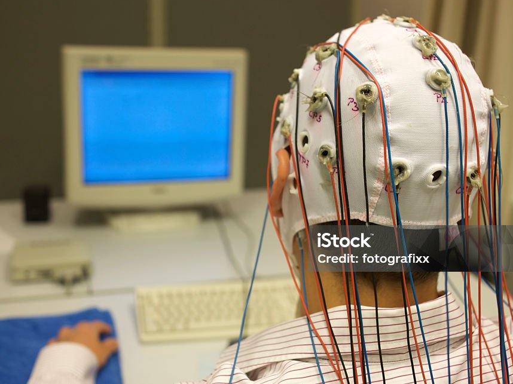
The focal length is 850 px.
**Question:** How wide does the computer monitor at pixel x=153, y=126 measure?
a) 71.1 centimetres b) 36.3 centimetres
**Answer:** b)

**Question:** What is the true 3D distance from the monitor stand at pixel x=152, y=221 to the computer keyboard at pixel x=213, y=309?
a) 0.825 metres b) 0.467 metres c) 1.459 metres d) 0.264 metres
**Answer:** b)

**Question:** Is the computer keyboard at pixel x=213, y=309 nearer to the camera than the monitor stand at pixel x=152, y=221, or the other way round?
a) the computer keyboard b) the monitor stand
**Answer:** a)

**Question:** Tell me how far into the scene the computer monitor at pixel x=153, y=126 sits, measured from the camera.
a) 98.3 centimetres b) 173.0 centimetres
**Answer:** b)

